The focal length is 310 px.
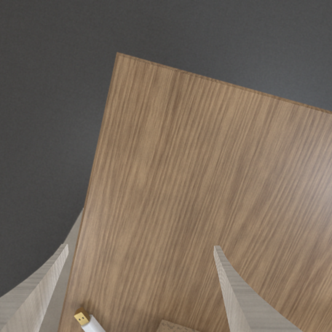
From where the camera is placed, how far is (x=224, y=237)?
0.821ft

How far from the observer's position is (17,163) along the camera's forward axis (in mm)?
1138

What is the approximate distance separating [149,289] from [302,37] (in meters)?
1.021

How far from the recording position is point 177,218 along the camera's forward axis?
0.245 metres

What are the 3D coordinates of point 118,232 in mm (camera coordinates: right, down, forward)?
(-38, 53, 248)

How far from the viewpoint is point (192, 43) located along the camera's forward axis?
1020mm

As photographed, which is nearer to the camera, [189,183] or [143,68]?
[143,68]

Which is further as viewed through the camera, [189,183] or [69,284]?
[69,284]

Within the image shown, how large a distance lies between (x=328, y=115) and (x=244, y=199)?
0.082 metres

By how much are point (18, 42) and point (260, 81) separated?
0.817 m

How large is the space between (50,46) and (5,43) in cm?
15.1

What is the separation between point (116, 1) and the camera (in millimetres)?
978

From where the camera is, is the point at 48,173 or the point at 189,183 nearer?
the point at 189,183

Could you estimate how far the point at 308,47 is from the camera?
1.028 metres

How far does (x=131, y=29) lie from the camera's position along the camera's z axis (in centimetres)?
100.3

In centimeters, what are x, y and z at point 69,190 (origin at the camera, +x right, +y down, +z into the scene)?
(-37.2, 9.4, 117.2)

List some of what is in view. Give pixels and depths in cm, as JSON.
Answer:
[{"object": "plug", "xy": [87, 321], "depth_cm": 26.3}]

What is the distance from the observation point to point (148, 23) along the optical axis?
3.275ft
